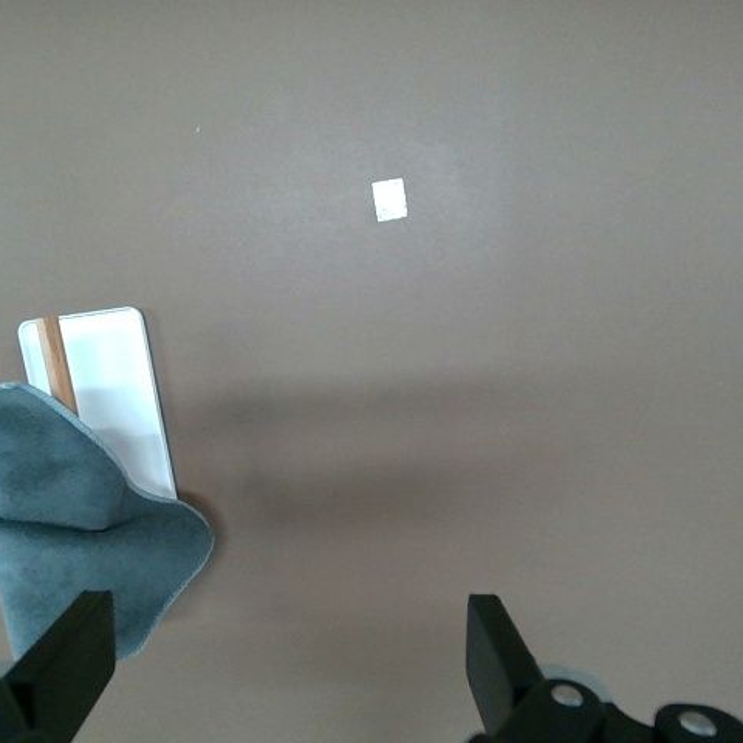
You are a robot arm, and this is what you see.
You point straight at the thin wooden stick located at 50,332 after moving 18 cm left and 7 cm up.
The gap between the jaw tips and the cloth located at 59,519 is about 29 cm.
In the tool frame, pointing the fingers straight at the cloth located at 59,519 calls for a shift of 17 cm left and 5 cm down.
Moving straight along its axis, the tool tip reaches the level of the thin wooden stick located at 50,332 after 24 cm.
